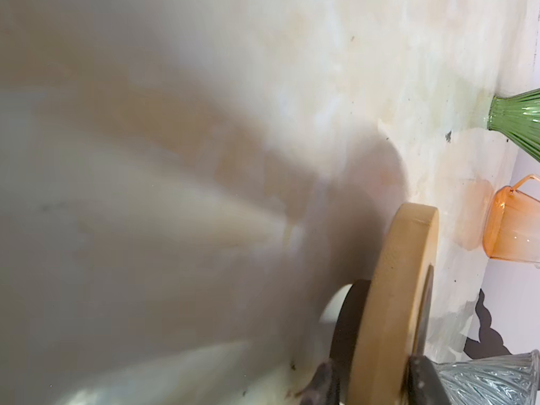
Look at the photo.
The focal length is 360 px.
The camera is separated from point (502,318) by 65.2 cm.
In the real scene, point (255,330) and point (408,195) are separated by 9.8 cm, point to point.
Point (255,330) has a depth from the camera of 9.5 cm.
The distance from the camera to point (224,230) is 7.8 cm.
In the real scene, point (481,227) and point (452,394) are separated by 24.6 cm, point to point.
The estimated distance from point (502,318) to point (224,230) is 78.7 cm.
